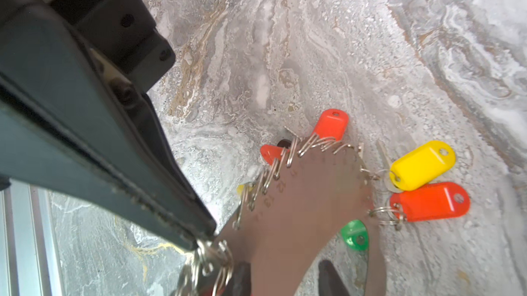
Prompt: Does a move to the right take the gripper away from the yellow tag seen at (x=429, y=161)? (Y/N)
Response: N

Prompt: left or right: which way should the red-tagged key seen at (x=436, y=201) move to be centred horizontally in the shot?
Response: left

